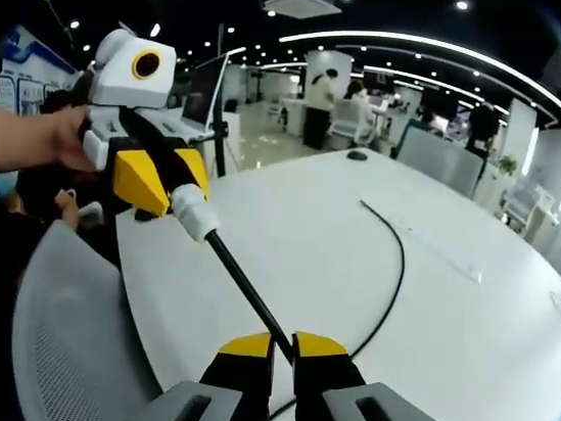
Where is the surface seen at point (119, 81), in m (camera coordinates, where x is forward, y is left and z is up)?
(0.110, 0.124, 0.105)

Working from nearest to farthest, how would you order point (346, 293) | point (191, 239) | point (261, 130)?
point (346, 293)
point (191, 239)
point (261, 130)

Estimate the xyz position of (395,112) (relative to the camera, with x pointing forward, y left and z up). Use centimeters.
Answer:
(484.0, -311.1, 270.6)

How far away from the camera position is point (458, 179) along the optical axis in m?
0.776

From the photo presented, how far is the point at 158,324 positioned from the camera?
0.808 feet

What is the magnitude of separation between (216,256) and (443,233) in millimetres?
593

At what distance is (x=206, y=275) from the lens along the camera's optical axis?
13.28 inches

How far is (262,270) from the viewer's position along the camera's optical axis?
0.358 metres

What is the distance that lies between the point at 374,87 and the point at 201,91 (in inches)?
132.11

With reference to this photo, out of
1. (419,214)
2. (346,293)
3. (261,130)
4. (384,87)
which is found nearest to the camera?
(346,293)

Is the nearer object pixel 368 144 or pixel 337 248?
pixel 337 248

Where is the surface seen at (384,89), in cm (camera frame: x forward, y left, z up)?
(279.5, -166.7, 198.3)

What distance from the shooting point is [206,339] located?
240 mm

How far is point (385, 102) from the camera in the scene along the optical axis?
3036mm

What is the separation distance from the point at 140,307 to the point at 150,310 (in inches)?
0.85

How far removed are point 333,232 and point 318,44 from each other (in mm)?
6278

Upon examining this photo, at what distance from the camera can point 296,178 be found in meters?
0.682

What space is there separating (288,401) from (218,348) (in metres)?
0.114

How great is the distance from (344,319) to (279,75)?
20.171ft

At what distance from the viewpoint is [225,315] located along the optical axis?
27.7 centimetres

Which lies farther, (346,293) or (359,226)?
(359,226)

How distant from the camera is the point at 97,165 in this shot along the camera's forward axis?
0.100 m

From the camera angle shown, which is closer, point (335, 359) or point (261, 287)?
point (335, 359)
